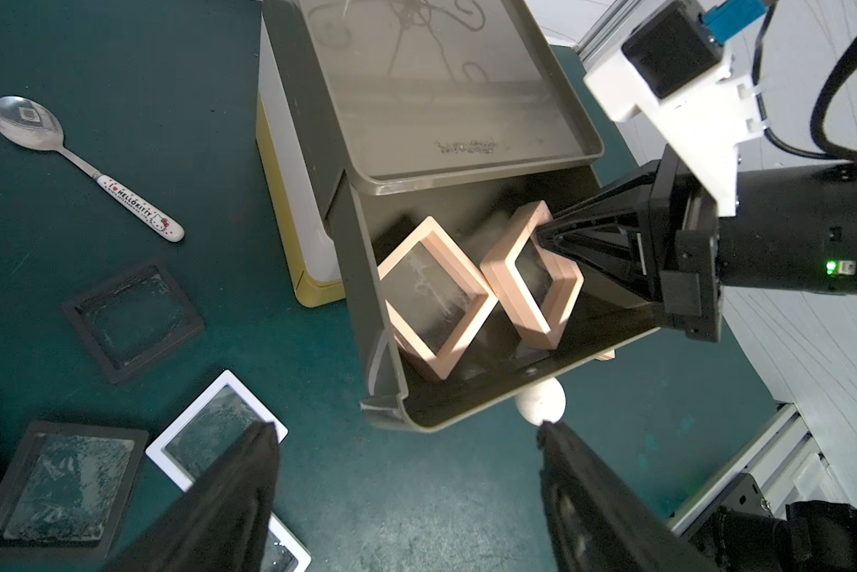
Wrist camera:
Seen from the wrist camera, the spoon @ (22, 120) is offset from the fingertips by 12.5 in to the left.
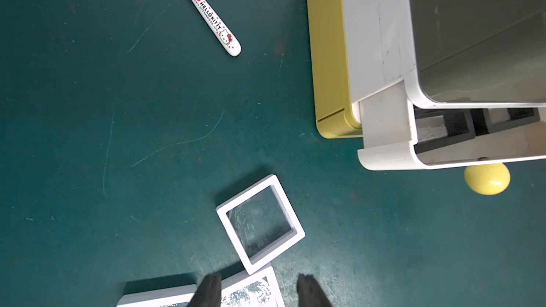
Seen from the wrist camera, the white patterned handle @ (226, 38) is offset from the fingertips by 1.5 in to the left.
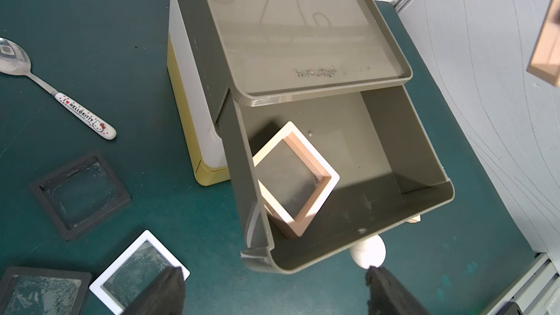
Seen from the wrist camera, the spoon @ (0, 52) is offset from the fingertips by 12.6 in to the left.
